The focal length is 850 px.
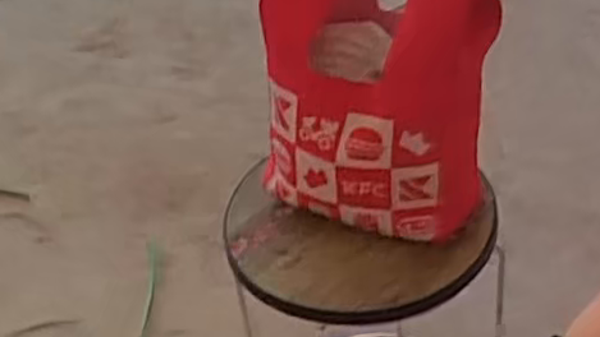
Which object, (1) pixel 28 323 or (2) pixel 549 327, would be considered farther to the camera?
(1) pixel 28 323

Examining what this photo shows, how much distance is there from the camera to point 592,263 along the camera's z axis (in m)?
1.265

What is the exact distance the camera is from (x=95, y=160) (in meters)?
1.688

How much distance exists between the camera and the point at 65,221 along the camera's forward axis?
1.572m

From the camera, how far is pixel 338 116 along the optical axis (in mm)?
785

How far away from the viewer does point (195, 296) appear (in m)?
1.357

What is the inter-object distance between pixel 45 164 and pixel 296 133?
1016 millimetres

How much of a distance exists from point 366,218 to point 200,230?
71.9 cm

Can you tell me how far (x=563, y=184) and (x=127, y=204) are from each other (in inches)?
30.97

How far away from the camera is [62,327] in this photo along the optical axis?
4.610ft

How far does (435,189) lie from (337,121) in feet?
0.375

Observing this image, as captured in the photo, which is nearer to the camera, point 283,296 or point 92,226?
point 283,296

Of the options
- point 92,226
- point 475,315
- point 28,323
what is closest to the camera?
point 475,315

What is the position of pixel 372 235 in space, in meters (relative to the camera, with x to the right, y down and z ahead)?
(0.071, 0.065, 0.818)

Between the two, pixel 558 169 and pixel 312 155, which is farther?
pixel 558 169

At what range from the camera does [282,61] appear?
79.2 centimetres

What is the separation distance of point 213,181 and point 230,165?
0.166 ft

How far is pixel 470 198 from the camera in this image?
81.7cm

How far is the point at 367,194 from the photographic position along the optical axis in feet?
2.606

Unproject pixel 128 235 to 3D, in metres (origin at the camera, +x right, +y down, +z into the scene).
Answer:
(-0.303, 0.120, 1.534)

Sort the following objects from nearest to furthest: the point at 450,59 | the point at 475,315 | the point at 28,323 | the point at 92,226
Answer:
the point at 450,59 → the point at 475,315 → the point at 28,323 → the point at 92,226

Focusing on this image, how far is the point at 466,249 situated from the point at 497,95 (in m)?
0.848

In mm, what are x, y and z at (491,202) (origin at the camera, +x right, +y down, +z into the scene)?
(192, 34, 837)
